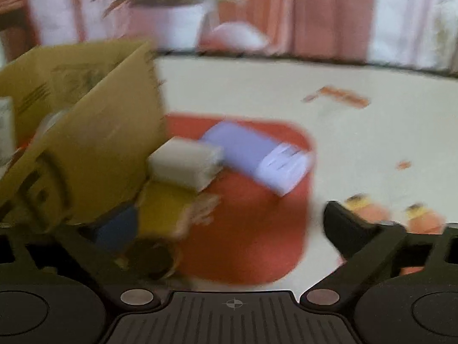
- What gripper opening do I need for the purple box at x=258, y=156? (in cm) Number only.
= 3.9
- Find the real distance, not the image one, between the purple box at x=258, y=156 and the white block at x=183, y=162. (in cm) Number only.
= 5.8
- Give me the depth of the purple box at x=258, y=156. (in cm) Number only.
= 24.6
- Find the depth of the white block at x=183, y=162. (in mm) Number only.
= 241
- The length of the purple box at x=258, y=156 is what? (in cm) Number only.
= 9.2
